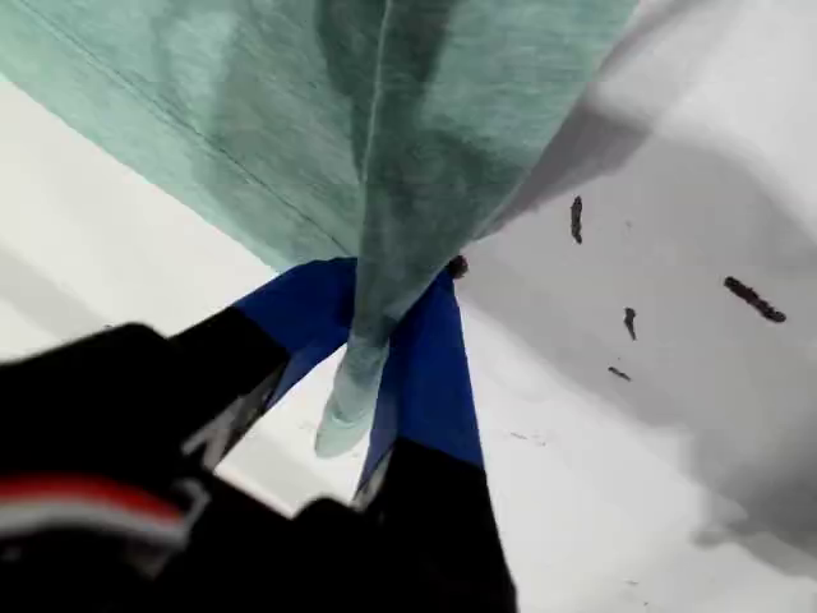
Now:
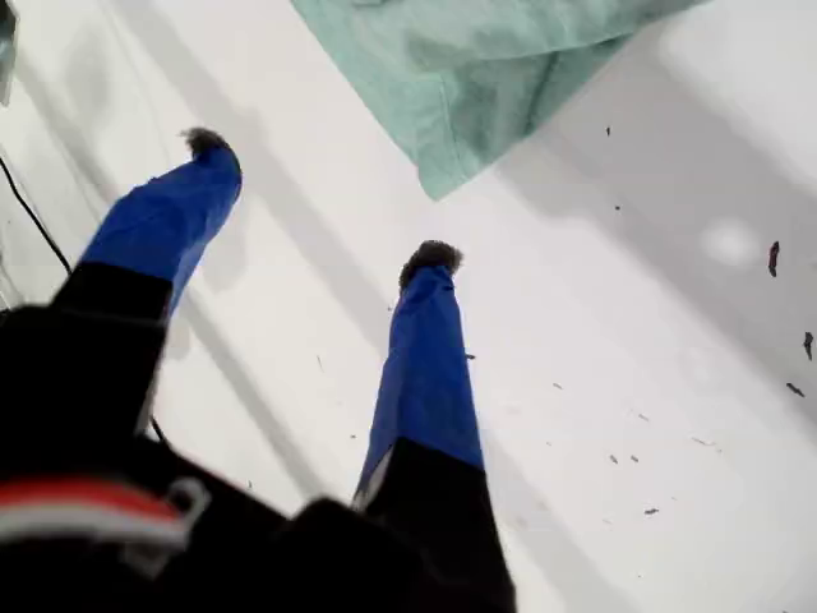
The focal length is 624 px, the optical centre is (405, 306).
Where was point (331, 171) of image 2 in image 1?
out of view
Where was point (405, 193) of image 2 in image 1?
[49, 187]
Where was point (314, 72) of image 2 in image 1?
out of view
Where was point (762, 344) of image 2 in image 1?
[538, 325]
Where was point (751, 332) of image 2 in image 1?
[522, 313]
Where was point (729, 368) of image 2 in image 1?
[509, 355]
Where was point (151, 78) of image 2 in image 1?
out of view
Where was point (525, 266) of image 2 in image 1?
[240, 263]
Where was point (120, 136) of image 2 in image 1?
out of view
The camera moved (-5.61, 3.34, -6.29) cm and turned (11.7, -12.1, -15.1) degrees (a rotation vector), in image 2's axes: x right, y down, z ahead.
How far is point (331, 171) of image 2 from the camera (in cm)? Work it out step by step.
Match in image 1: out of view, so can't triangulate
Estimated depth ≈ 29.2 cm
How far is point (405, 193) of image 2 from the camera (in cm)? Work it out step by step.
Match in image 1: (49, 187)
Lens distortion: small
Without the rotation = (49, 187) rotated by (-11.7, 12.1, 15.1) degrees = (235, 257)
Disparity in x = 235 - 405 = -170 px
Pixels from centre = 235 - 405 = -170 px
Depth = (focal length × move right - pixels from centre × move ahead) / disparity = (624 × (-5.61) - (-170) × (-6.29)) / (-170) = (-3500.64 - 1069.3) / (-170) = -4569.94 / (-170) = 26.9 cm
